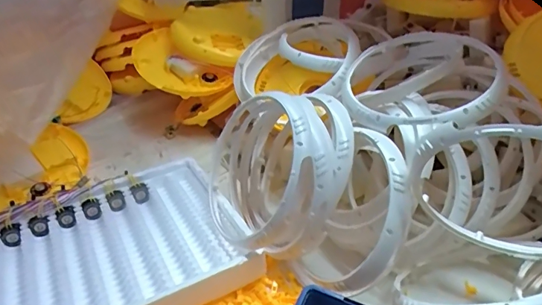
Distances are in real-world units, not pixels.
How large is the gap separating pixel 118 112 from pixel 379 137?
1.800 ft

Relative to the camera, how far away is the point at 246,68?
0.707 meters

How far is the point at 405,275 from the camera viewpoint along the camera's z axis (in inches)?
19.08

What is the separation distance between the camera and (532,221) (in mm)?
528

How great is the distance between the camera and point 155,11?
0.913 metres

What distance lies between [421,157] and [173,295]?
277 mm

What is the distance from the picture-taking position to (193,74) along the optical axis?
0.766m

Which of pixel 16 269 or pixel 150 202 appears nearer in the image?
pixel 16 269

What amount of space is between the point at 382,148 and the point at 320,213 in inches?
3.61

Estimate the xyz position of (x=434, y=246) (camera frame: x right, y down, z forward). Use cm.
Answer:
(17.7, 10.2, 47.5)

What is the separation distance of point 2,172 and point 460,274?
0.622 meters

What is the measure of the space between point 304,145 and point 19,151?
42.1cm

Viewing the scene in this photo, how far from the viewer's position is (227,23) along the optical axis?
3.047ft

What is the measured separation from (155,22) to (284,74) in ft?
1.074

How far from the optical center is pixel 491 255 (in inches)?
20.08

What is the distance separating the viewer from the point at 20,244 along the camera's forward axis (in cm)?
56.7

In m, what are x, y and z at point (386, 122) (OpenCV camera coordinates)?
(0.124, -0.032, 0.470)

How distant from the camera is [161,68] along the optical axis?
2.566ft

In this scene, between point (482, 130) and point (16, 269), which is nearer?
point (482, 130)

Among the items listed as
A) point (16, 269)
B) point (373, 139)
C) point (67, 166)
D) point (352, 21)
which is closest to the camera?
point (373, 139)

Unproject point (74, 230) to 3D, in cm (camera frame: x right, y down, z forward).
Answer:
(-25.5, 10.2, 57.6)

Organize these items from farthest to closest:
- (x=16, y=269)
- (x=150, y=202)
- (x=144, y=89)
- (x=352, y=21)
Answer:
1. (x=144, y=89)
2. (x=352, y=21)
3. (x=150, y=202)
4. (x=16, y=269)

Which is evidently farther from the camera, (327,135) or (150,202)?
(150,202)
